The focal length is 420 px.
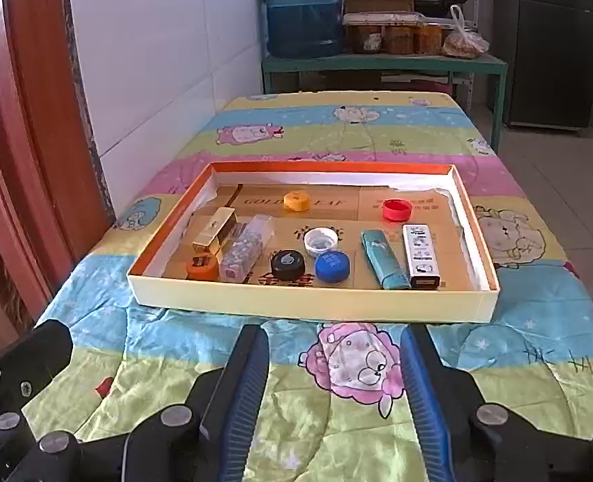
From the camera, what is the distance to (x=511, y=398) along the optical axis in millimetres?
238

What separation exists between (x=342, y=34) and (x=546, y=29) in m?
1.34

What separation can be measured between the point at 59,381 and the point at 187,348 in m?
0.11

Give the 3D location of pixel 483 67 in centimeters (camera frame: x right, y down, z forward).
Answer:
(58.9, -55.6, 116.2)

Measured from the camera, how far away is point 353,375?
0.899 ft

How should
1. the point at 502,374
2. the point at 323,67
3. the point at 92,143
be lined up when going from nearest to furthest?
the point at 502,374 < the point at 92,143 < the point at 323,67

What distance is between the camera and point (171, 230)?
408 millimetres

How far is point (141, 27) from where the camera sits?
509mm

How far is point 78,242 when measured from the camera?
1.391 feet

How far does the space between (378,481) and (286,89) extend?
5.639 ft

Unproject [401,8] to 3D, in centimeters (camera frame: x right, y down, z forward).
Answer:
(34.3, -79.0, 123.6)

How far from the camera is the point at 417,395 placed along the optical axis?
0.10 metres

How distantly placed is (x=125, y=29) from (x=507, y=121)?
2168mm

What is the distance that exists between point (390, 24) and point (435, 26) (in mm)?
169

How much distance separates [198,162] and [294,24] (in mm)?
884

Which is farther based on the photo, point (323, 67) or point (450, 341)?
point (323, 67)

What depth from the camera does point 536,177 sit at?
1.60 metres

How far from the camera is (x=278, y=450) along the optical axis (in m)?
0.23

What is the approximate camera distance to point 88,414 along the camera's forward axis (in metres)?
0.25

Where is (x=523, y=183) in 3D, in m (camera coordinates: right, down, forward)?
(0.949, -0.240, 1.570)

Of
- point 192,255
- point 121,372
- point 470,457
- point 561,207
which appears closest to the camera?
point 470,457

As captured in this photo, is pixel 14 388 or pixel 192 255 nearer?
pixel 14 388

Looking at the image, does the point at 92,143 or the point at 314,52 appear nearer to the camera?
the point at 92,143
